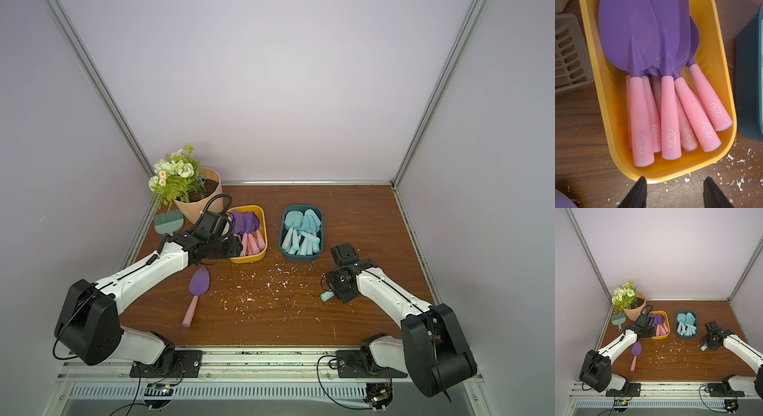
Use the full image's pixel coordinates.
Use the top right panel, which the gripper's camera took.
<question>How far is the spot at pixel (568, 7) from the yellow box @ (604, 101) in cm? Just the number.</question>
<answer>16.5</answer>
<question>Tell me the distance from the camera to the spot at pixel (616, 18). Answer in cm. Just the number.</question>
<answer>15.7</answer>
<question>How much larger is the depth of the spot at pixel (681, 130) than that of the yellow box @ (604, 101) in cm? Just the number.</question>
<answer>3.6</answer>
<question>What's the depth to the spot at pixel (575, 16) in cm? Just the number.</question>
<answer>17.9</answer>
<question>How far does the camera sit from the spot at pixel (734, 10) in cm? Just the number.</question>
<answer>25.5</answer>
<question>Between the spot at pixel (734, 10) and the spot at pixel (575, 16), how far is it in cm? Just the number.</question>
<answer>31.1</answer>
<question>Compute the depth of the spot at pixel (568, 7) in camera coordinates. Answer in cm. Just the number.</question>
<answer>19.6</answer>
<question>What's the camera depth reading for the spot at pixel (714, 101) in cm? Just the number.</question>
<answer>15.7</answer>
